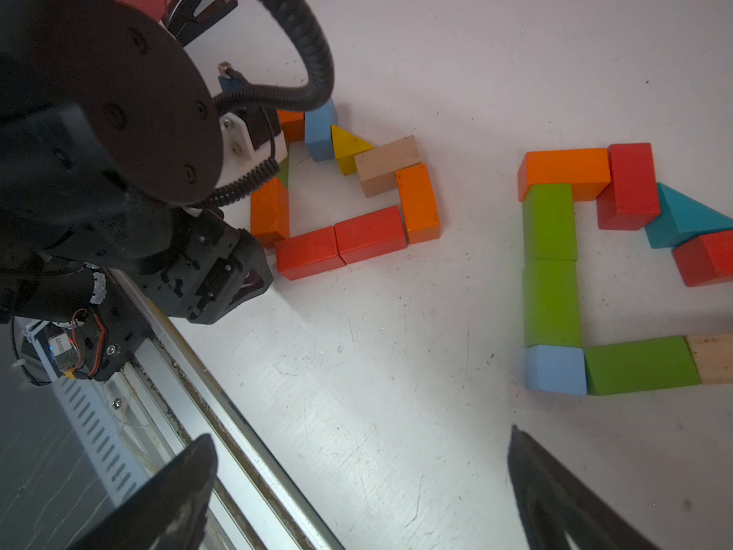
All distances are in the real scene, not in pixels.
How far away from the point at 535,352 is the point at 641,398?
0.09 meters

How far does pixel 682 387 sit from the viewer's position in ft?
0.67

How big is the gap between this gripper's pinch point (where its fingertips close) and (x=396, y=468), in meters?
0.18

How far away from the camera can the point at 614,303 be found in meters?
0.25

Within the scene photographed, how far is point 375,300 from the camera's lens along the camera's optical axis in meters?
0.29

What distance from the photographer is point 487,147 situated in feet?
1.02

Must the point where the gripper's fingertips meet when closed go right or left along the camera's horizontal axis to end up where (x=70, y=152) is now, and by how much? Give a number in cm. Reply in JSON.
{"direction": "left", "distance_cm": 8.9}

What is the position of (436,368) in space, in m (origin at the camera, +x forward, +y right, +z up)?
(0.265, 0.060, -0.075)

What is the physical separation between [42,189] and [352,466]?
0.830 feet

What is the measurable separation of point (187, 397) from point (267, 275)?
144mm

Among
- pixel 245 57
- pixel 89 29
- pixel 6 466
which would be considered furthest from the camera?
pixel 245 57

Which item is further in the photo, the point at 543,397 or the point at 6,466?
the point at 6,466

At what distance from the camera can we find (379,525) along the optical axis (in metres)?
0.24

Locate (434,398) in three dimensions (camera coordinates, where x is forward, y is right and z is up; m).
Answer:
(0.259, 0.057, -0.096)

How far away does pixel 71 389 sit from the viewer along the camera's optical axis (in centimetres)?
32.8

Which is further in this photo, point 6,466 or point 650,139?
point 6,466

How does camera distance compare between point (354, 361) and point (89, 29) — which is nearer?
point (89, 29)

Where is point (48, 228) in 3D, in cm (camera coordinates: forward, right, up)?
(13.7, -14.2, 1.9)

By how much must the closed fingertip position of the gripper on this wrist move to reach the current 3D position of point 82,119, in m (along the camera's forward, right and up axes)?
(-0.012, -0.078, 0.090)

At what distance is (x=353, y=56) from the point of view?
381 mm

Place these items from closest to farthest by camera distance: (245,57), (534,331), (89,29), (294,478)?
1. (89,29)
2. (534,331)
3. (294,478)
4. (245,57)

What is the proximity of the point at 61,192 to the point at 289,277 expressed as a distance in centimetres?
20.6

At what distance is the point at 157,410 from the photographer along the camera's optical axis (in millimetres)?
305

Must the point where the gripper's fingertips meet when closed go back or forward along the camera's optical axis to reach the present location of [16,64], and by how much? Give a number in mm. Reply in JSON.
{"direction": "back", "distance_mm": 23}

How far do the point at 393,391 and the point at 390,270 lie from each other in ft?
0.34

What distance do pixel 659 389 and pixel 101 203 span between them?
12.55 inches

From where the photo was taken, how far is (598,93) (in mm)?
303
